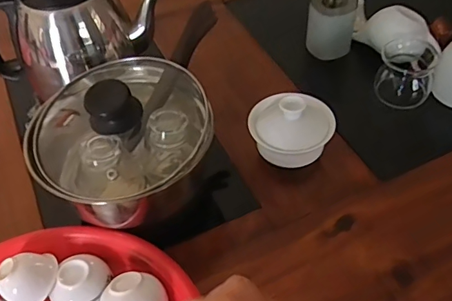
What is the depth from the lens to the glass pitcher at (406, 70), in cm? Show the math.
Edges: (405, 37), (405, 110)
Real size across the line of sight ≈ 8.6 cm
Size in the image = 110 - 37 = 73 px
Focal length ≈ 460 px
Depth = focal length · real size / size in the image = 460 · 8.6 / 73 = 54.2 cm
